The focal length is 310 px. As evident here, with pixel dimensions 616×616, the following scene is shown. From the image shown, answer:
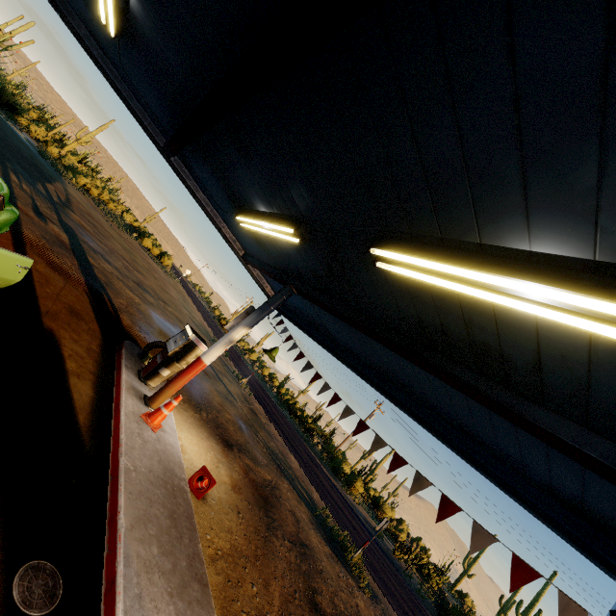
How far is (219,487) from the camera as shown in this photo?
670 cm

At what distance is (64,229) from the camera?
465 inches

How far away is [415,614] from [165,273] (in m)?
38.8

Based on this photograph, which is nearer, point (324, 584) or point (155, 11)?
point (155, 11)

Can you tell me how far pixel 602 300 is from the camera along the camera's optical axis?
1.65 m

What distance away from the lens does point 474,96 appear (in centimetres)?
158

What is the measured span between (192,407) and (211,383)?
14.7ft

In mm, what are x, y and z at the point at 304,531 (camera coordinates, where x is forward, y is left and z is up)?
(8891, 97, -6460)

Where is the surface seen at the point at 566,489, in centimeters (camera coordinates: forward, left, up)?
(368, -309, -217)

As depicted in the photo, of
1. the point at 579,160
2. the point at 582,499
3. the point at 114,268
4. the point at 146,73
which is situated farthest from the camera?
the point at 114,268

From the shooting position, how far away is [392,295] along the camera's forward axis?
12.6 feet

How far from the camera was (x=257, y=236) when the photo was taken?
732cm

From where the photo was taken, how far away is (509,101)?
1.47 m

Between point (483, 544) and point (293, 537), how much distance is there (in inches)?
213

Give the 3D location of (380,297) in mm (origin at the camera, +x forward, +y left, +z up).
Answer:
(4160, -982, 137)

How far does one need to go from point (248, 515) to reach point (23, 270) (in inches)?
249

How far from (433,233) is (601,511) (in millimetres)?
3713

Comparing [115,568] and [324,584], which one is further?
[324,584]

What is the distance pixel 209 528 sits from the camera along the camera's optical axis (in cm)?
525

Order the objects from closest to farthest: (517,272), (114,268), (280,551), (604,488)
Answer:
(517,272) → (604,488) → (280,551) → (114,268)

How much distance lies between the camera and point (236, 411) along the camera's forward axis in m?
13.3

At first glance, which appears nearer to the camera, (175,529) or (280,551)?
(175,529)

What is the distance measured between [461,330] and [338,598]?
7.94 meters
